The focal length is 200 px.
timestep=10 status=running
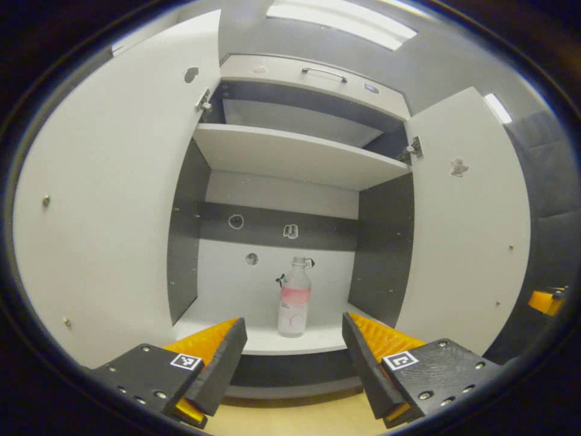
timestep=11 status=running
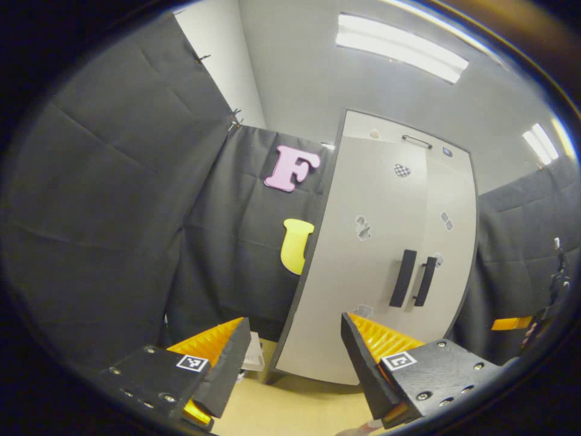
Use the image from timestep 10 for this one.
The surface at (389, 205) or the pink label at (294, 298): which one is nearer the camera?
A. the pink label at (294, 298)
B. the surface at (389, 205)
A. the pink label at (294, 298)
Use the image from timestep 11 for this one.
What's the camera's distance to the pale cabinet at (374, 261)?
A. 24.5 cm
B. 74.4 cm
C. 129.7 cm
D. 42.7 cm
D. 42.7 cm
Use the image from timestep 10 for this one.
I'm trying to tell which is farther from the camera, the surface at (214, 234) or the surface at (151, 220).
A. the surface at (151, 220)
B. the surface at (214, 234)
B. the surface at (214, 234)
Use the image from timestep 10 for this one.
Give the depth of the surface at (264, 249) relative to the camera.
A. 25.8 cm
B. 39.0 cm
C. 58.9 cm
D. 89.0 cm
C. 58.9 cm
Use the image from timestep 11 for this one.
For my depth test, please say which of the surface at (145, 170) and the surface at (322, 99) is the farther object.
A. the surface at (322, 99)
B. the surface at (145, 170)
A. the surface at (322, 99)
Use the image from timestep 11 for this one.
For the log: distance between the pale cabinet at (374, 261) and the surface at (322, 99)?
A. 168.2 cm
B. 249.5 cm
B. 249.5 cm
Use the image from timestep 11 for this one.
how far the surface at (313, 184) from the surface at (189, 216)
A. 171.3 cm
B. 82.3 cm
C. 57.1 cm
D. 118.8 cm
B. 82.3 cm
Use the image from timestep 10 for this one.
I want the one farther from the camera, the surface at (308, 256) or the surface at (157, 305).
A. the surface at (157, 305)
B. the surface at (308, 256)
B. the surface at (308, 256)
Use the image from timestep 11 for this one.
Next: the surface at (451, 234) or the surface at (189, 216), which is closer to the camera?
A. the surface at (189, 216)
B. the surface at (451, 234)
B. the surface at (451, 234)
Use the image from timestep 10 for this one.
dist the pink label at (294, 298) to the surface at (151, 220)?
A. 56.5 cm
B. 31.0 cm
B. 31.0 cm
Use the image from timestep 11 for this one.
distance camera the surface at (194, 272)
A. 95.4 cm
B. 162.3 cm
A. 95.4 cm
